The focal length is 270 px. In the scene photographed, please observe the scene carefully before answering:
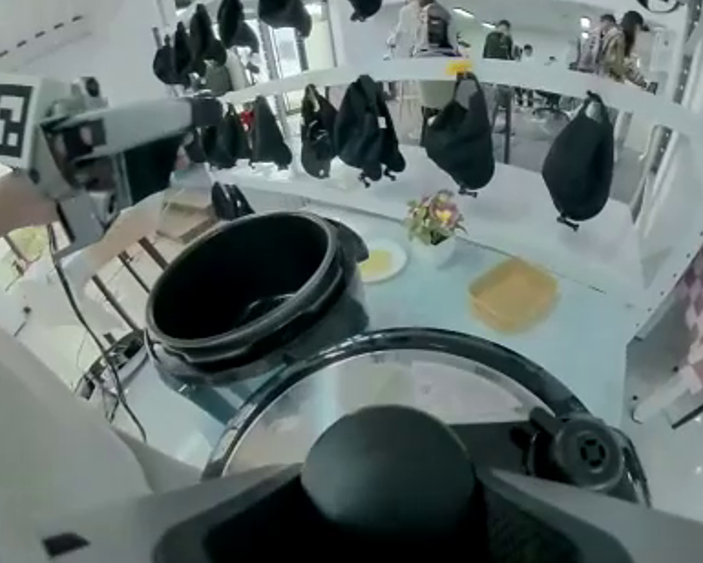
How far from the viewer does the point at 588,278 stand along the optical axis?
21.52 inches

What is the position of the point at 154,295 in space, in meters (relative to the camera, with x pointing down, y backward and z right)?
(0.007, -0.290, -0.224)

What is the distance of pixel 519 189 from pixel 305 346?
39.46 inches

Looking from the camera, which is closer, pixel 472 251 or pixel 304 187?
pixel 472 251

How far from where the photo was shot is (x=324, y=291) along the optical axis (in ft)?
0.813

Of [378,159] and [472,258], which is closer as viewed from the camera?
[472,258]

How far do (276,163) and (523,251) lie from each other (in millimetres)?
914

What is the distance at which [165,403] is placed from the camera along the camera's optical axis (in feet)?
3.982

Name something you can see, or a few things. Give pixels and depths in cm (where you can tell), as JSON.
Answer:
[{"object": "open black pressure cooker", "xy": [252, 289], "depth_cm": 39.7}, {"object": "round steel lid", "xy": [426, 366]}, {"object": "black round lid knob", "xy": [388, 468]}]

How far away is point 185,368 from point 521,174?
1246mm

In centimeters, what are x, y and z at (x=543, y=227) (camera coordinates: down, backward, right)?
(-17.7, -68.8, 54.0)

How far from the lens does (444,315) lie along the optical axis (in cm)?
46.3

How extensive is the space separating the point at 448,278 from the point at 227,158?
1.193m

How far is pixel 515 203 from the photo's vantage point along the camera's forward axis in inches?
31.62

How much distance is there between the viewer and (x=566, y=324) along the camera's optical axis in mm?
394

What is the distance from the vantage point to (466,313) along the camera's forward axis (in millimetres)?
458

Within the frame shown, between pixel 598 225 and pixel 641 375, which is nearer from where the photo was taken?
pixel 598 225

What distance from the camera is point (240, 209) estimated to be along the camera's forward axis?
148.0cm
